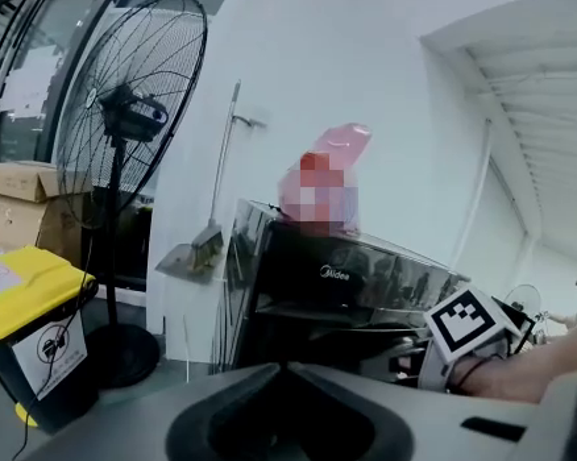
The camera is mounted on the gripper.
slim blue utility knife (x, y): can't see any slim blue utility knife
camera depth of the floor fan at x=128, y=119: 50.4 cm
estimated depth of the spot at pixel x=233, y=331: 28.2 cm
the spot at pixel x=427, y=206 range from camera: 133.8 cm
